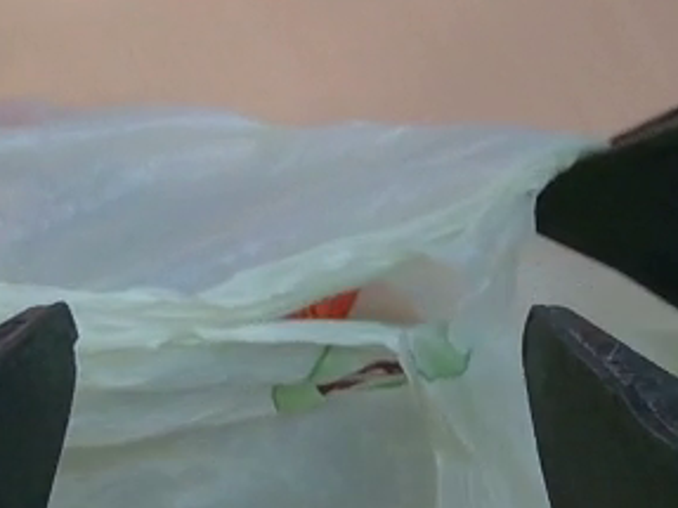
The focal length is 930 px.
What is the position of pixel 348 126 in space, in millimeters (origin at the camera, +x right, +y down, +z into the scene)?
(4, -60, 430)

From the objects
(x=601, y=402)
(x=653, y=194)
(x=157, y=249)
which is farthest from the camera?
(x=157, y=249)

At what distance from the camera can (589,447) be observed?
0.116m

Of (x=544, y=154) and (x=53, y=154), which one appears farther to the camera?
(x=53, y=154)

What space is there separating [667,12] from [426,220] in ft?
1.284

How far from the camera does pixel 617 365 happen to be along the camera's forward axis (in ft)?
0.373

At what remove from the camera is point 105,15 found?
1.345 feet

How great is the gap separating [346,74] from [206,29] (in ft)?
0.229

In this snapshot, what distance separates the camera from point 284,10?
0.444m

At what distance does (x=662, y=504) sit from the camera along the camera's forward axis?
0.090 metres

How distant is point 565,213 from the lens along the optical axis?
22.5cm

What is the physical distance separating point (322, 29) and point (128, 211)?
0.481 feet

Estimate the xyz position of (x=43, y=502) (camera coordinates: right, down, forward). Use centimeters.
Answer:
(-4.3, 3.6, 13.5)

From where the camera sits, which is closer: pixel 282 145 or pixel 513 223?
pixel 513 223

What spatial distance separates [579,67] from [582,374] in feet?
1.352

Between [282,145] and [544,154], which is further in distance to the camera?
[282,145]

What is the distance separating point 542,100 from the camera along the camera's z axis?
483 millimetres

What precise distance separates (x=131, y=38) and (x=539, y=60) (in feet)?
0.710

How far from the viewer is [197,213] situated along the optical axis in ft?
1.206

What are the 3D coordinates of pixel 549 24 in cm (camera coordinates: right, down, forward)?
(11.5, -12.5, 50.2)

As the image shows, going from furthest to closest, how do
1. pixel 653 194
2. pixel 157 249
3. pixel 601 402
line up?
1. pixel 157 249
2. pixel 653 194
3. pixel 601 402

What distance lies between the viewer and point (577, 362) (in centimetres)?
12.0
